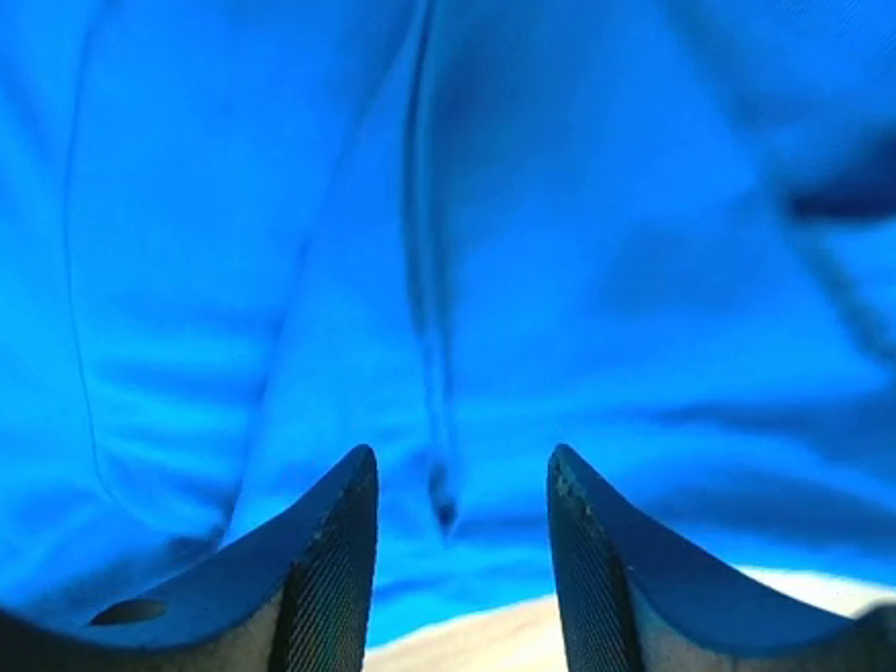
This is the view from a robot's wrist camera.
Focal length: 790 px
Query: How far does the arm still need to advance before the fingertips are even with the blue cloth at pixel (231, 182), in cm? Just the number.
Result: 5.0
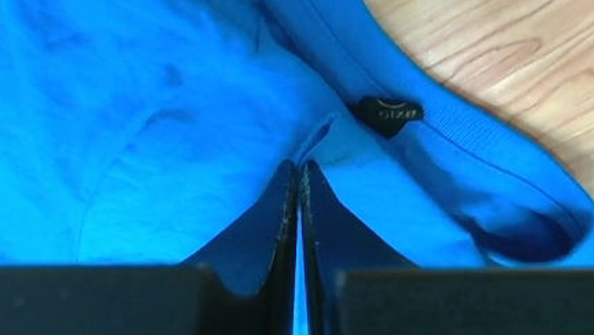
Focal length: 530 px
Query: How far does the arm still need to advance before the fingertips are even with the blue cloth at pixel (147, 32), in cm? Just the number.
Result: 2.6
